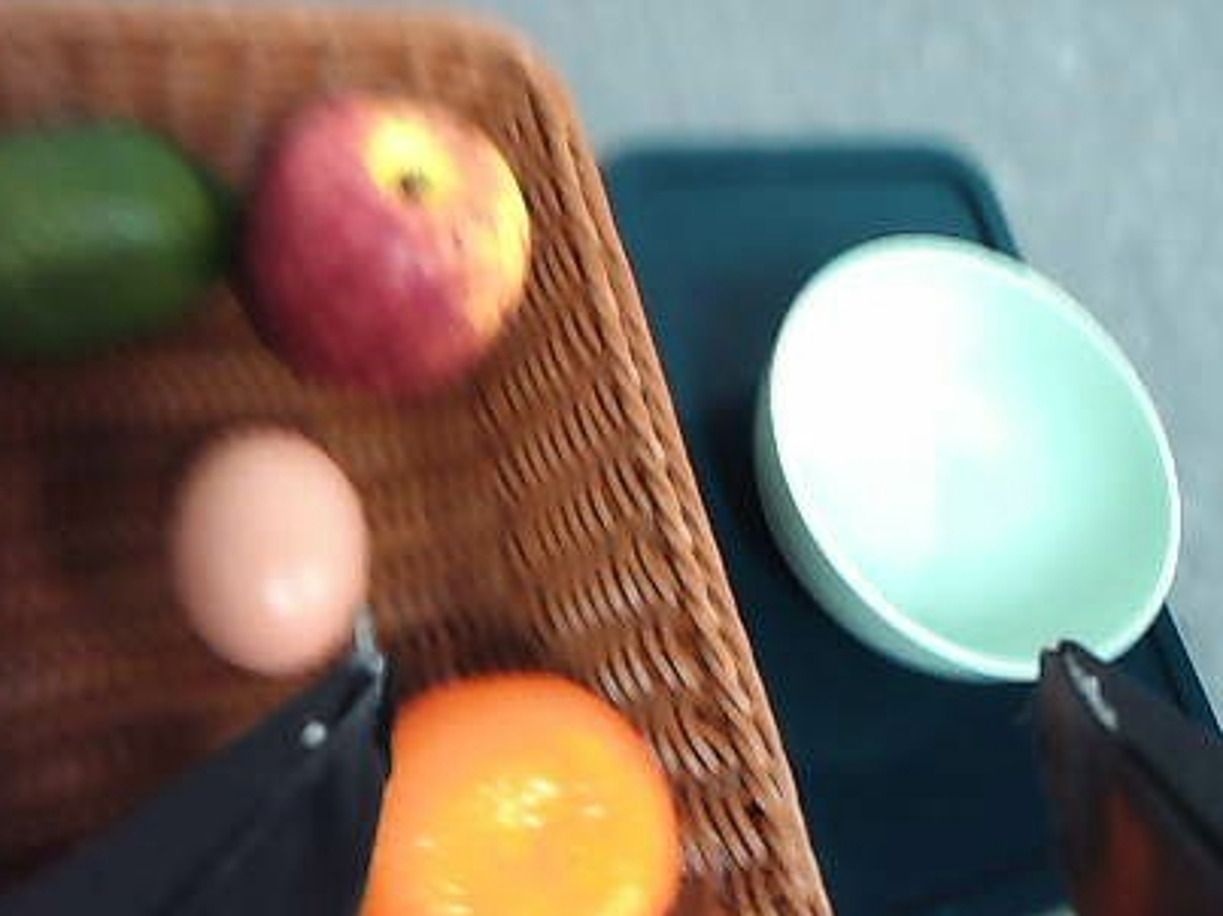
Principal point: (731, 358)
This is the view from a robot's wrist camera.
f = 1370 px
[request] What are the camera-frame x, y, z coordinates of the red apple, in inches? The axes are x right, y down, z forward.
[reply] (-3.3, -1.3, 13.2)
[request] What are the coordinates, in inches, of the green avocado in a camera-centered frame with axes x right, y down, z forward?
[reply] (-6.1, -1.1, 12.6)
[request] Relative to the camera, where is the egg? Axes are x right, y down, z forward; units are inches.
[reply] (-4.2, 1.6, 12.6)
